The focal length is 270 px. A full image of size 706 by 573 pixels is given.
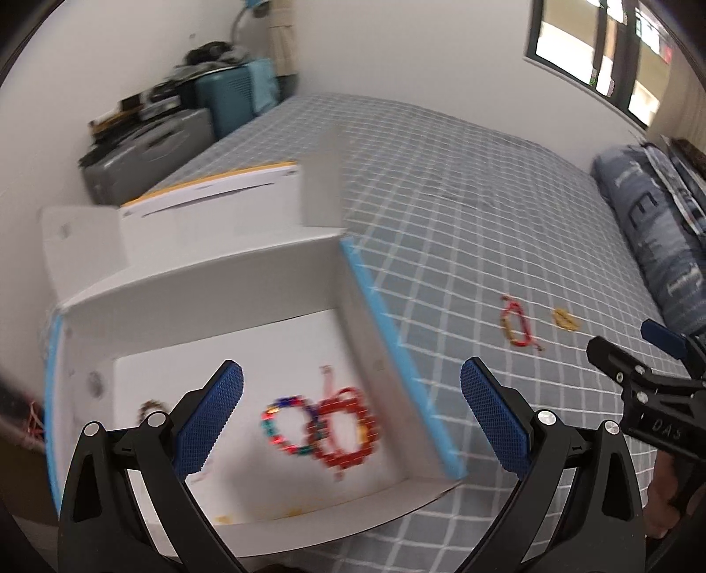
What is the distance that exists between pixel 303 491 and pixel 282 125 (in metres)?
0.978

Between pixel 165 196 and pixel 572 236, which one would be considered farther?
pixel 572 236

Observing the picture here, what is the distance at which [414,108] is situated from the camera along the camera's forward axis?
906 millimetres

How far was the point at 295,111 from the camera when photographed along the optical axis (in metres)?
0.861

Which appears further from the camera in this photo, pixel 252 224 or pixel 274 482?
pixel 252 224

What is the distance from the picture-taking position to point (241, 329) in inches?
12.16

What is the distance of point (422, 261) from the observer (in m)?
0.422

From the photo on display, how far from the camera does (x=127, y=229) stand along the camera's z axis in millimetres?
349

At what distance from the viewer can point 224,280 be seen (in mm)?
241

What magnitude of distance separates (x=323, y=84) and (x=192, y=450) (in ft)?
4.405

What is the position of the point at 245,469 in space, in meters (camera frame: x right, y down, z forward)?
(-0.106, 0.181, 0.214)

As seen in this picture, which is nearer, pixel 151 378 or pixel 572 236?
pixel 151 378

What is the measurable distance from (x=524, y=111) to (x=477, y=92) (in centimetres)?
21.6

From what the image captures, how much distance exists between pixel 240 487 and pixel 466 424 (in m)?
0.251

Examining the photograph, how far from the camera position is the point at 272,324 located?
1.052 ft

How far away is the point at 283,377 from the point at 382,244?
0.264 m

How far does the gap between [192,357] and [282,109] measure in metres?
0.985

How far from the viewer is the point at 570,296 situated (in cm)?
40.2

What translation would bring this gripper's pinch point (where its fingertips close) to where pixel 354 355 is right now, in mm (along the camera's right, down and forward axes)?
(5, 40, 174)

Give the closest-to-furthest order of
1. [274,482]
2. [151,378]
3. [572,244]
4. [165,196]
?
[274,482] < [151,378] < [165,196] < [572,244]

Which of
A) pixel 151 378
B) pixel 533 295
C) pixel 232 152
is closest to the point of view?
pixel 151 378

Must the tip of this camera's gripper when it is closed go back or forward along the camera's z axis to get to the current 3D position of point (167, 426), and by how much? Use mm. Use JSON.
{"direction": "back", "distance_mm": 70}

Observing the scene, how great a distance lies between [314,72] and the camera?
935 millimetres

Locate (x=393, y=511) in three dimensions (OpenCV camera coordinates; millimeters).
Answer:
(27, 143, 130)

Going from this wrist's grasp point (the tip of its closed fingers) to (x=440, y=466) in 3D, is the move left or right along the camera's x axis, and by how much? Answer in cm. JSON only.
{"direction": "right", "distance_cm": 6.1}

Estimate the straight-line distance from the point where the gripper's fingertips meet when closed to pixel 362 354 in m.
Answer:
0.158

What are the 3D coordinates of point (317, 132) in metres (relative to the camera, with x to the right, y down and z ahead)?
(-0.110, -0.508, 0.767)
